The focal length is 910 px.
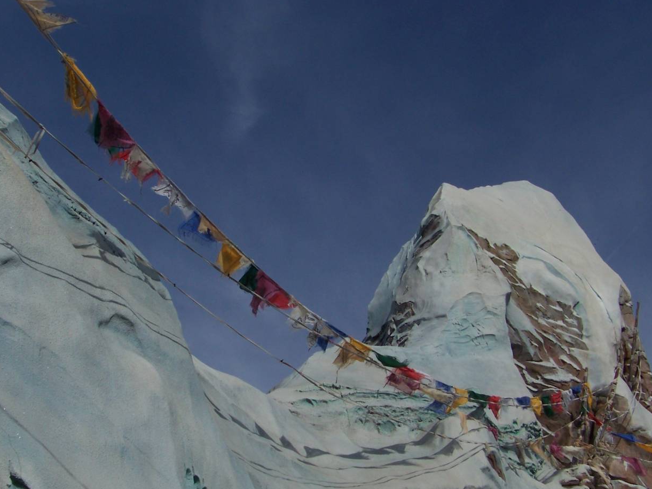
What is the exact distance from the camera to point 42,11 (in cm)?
596

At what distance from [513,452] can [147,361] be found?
18.6ft

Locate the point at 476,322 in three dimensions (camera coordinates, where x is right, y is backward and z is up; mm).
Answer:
(1981, -12190, -1037)

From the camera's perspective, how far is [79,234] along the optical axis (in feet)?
19.6

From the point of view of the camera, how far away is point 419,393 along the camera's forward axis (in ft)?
31.1

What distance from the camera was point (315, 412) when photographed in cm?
920

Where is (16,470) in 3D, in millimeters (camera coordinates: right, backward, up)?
(-1538, -4378, -1123)

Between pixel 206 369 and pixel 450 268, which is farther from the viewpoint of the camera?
pixel 450 268

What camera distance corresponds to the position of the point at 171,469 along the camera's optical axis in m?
5.25

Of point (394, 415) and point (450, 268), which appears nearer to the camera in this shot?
point (394, 415)

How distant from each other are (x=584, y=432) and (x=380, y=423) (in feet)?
12.7

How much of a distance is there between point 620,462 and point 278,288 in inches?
247

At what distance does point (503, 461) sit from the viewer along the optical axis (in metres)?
9.27

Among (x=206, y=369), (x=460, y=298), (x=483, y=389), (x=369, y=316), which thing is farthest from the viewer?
(x=369, y=316)

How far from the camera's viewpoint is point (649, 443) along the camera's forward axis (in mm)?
12488

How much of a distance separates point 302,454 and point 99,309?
9.30 ft

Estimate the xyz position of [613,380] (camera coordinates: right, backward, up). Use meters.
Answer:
(4.17, -13.49, -1.99)

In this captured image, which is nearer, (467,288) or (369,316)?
(467,288)

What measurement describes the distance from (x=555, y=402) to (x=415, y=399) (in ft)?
7.58

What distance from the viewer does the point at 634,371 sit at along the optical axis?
1524cm

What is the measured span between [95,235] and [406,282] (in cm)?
838

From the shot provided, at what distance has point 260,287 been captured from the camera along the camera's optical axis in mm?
7511

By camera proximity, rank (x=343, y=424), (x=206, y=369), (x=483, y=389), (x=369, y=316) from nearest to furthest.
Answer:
1. (x=206, y=369)
2. (x=343, y=424)
3. (x=483, y=389)
4. (x=369, y=316)
